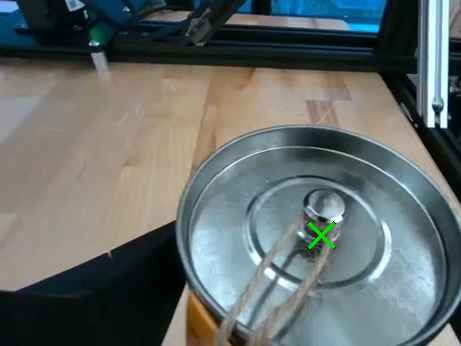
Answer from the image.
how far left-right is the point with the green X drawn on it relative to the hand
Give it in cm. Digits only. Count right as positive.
0.2
